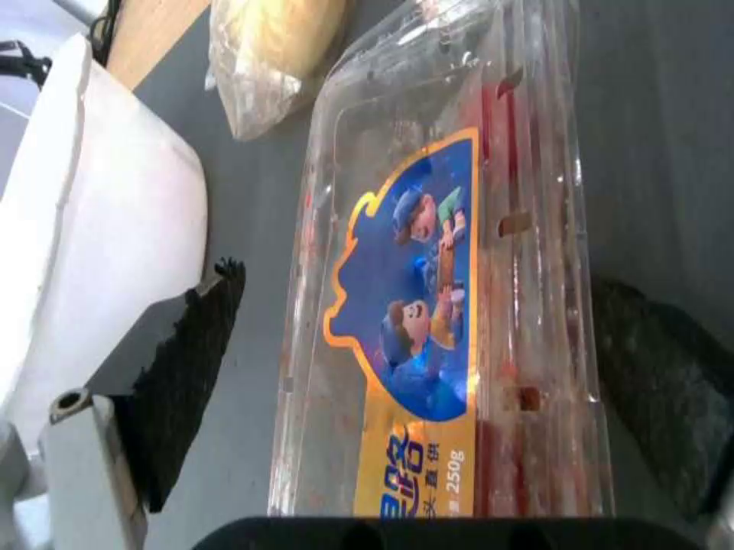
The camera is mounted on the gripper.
The depth of the surface at 640,89 is 0.13 meters.
The surface at 74,110 is at a depth of 0.21 meters.
Relative to the camera, the surface at 323,474 sits at a depth of 0.13 meters.
The depth of the surface at 147,271 is 0.24 meters.
From where the picture was taken, the surface at 130,183 is about 0.23 meters away.
As far as I can tell, the surface at 518,189 is 0.11 meters from the camera.
